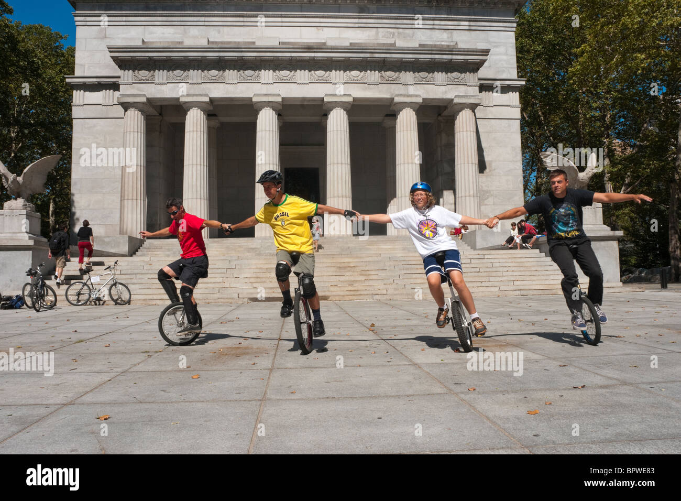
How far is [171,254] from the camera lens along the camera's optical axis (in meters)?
22.0

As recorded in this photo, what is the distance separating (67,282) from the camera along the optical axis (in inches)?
703

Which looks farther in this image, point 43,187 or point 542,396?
point 43,187

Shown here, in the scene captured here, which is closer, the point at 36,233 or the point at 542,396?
the point at 542,396

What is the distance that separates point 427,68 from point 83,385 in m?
26.0

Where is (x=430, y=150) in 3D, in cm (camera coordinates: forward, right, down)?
(3266, 598, -664)

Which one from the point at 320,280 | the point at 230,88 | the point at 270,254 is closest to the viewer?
the point at 320,280

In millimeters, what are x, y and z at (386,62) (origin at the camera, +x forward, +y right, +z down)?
(26797, 2489, -10196)

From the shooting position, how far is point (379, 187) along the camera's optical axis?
3528cm

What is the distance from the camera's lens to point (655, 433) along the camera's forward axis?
10.00 feet

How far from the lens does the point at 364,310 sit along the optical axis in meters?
12.8

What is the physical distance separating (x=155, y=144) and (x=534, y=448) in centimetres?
3049

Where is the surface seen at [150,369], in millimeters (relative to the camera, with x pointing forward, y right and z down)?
(5527, -2133, 1329)

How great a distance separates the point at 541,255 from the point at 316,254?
9.64 meters

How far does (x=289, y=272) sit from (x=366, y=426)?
3.44 metres

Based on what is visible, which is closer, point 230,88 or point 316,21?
point 230,88

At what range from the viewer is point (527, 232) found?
25.0 metres

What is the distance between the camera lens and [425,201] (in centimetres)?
658

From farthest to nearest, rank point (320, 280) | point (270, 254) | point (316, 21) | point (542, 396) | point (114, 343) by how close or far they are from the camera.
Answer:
1. point (316, 21)
2. point (270, 254)
3. point (320, 280)
4. point (114, 343)
5. point (542, 396)

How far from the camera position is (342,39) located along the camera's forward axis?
30.4m

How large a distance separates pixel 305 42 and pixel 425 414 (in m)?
30.5

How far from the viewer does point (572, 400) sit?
3900 mm
